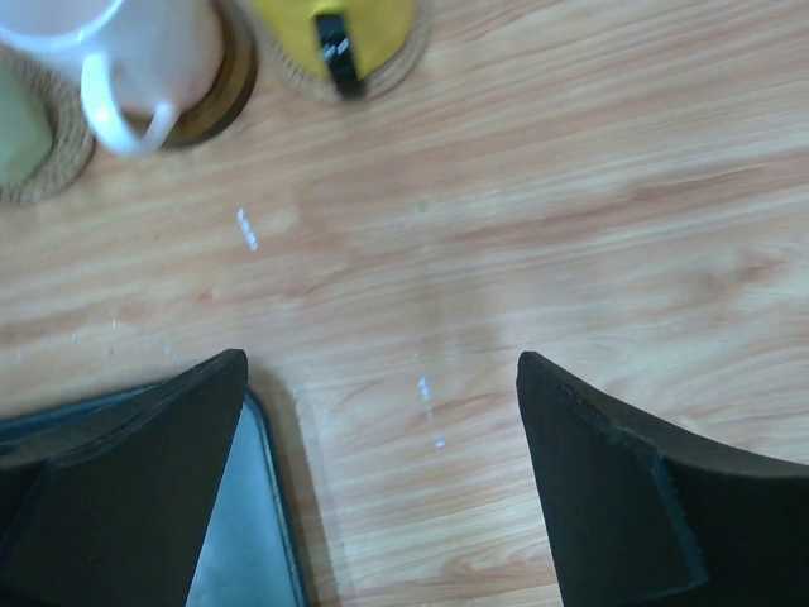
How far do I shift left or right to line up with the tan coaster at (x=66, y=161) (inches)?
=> 8.1 left
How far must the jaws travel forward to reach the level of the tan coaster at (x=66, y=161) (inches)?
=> 7.3
